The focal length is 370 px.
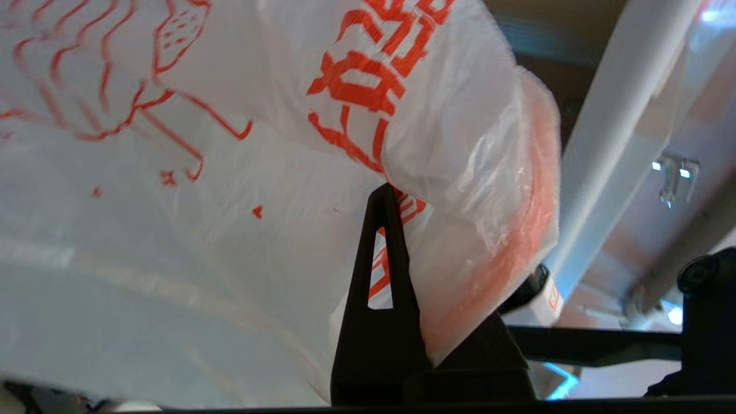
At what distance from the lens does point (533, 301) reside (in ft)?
1.851

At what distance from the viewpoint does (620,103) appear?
511 millimetres

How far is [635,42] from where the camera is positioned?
18.16 inches

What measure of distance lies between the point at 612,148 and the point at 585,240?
0.214m

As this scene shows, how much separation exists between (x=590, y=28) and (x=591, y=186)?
0.248m

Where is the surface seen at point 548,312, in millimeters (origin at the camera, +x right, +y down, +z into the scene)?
(278, 156, 577)

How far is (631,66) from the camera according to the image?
0.478 meters

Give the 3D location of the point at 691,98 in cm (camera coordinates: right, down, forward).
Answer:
(70.0, -24.5, 80.6)

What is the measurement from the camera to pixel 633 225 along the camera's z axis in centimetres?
103.3

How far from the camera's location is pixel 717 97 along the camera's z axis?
2.590 feet

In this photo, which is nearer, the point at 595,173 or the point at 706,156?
the point at 595,173

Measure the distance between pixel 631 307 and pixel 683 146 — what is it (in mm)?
551

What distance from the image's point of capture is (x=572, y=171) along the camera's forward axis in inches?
23.99

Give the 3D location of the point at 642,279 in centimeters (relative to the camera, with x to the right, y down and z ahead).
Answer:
(83.6, 20.7, 113.3)

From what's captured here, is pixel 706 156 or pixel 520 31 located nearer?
pixel 520 31

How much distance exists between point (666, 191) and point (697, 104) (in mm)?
203

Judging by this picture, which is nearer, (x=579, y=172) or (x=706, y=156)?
(x=579, y=172)

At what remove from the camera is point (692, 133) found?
33.34 inches

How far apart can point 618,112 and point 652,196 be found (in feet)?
1.888

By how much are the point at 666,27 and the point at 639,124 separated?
0.457 ft

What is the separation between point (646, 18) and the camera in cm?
44.3
